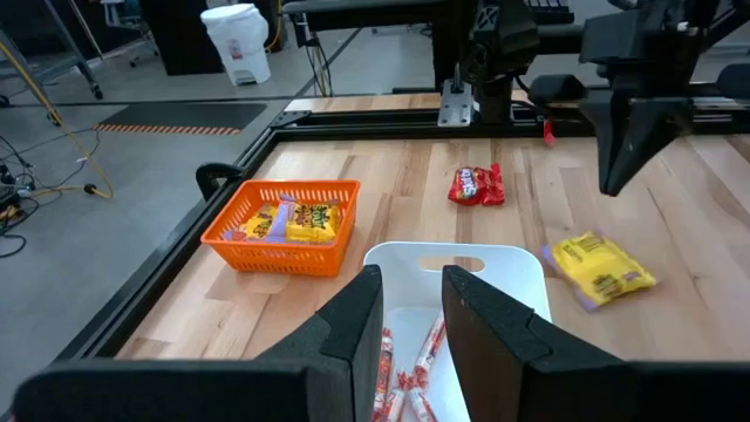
Operator: The yellow packet at [605, 274] sits toward which compass direction, east or west, if this photo was taken with the camera level and looking south?
Robot: West
Operator: Sorting the yellow packet at [605, 274] and the shiny red packet at [477, 188] by pixel row counted from the top, largest first, which ends up first in the list: the yellow packet at [605, 274] or the shiny red packet at [477, 188]?
Robot: The yellow packet
Operator: With image x growing to the right, if the target is the yellow packet at [605, 274] and the gripper is at the shiny red packet at [477, 188], is the error (target x minus gripper x) negative or positive?
Robot: Positive
